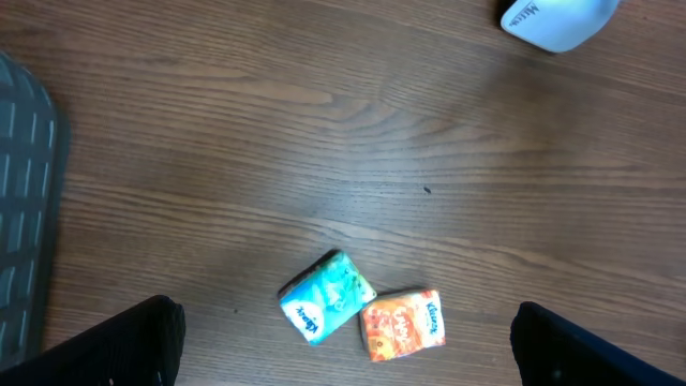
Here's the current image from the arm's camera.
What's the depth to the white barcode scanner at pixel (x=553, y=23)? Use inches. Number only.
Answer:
13.5
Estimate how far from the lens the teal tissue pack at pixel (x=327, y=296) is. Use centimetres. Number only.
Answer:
31.0
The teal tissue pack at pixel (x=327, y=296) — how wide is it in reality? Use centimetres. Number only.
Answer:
7.3
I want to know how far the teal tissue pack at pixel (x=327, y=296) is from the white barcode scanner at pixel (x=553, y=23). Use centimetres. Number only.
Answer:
34.5
